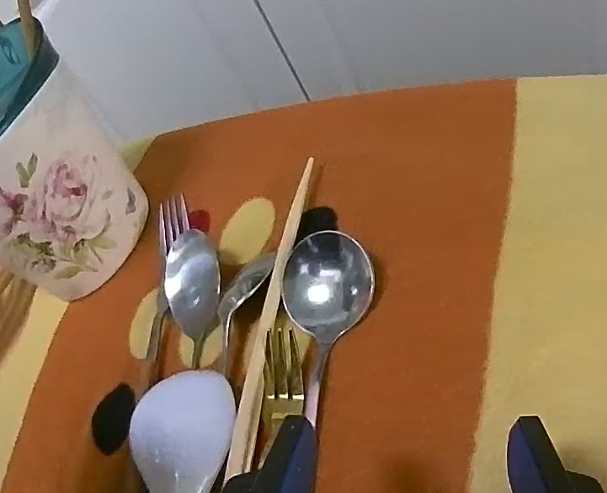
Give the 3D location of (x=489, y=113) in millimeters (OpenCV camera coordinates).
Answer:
(89, -68, 240)

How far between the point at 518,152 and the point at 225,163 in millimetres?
173

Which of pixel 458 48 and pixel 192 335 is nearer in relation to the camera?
pixel 192 335

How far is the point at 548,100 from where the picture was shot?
0.750ft

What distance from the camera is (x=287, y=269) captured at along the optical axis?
207 millimetres

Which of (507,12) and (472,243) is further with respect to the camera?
(507,12)

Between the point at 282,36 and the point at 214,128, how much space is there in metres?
0.310

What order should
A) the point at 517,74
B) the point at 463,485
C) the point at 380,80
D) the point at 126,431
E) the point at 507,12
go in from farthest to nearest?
the point at 380,80 → the point at 517,74 → the point at 507,12 → the point at 126,431 → the point at 463,485

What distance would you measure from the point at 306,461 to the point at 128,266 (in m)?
0.222

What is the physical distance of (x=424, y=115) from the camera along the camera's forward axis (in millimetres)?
260

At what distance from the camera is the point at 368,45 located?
1.884 ft

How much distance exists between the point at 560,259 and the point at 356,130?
13.7 centimetres

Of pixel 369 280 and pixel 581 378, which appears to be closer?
pixel 581 378

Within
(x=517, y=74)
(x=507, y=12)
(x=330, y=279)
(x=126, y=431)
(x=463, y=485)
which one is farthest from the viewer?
(x=517, y=74)

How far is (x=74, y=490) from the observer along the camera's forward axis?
0.216 m

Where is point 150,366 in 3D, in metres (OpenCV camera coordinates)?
(-0.075, 0.055, 0.236)

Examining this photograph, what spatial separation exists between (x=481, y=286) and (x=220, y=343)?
0.378 feet

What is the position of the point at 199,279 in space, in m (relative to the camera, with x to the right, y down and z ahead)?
(-0.048, 0.014, 0.233)

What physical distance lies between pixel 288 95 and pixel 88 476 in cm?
56.4

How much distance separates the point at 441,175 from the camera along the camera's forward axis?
22.8 cm

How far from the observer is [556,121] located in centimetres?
21.8

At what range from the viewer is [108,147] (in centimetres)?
28.8

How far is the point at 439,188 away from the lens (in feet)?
0.735
